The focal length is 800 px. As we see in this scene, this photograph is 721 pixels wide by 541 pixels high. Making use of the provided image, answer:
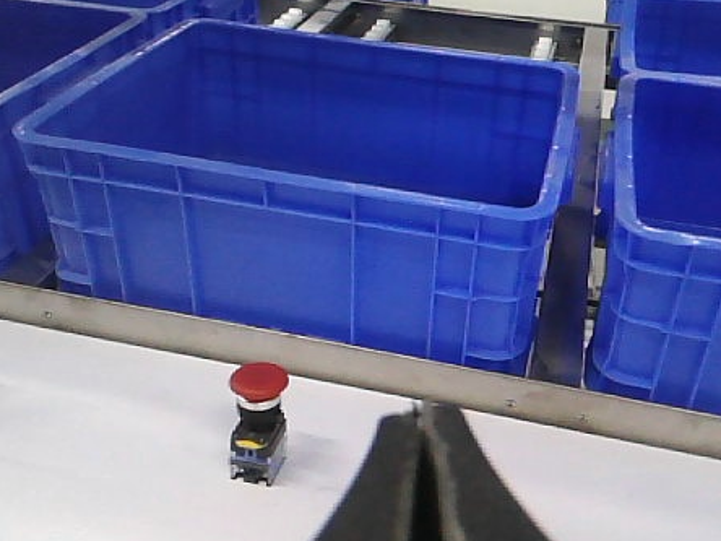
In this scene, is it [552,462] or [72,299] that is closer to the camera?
[552,462]

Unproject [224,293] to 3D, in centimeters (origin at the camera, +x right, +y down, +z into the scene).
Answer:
(-11.1, 1.8, 66.3)

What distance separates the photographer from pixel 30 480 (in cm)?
54.5

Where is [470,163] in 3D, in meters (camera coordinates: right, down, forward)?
(0.117, -0.115, 0.847)

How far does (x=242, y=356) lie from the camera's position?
677 mm

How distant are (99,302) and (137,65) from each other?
23.5cm

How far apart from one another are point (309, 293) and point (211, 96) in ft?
1.15

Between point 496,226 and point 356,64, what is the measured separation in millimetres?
352

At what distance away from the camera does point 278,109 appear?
88.2 cm

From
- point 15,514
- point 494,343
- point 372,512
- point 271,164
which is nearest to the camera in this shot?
point 372,512

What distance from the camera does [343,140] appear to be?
877 millimetres

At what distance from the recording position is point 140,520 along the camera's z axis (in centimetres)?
51.5

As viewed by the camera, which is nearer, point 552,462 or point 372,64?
point 552,462

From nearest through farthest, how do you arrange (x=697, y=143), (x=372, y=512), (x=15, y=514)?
(x=372, y=512)
(x=15, y=514)
(x=697, y=143)

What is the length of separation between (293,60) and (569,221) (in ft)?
1.10

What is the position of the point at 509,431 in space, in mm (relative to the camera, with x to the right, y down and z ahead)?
(113, 122, 607)

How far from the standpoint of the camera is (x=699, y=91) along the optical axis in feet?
2.46

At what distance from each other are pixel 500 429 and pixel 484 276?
0.12 meters

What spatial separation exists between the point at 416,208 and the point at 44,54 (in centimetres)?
59.0

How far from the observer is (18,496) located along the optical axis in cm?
53.1

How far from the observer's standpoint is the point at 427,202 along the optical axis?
554 mm

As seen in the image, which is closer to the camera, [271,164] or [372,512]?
[372,512]

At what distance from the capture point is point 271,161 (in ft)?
3.00
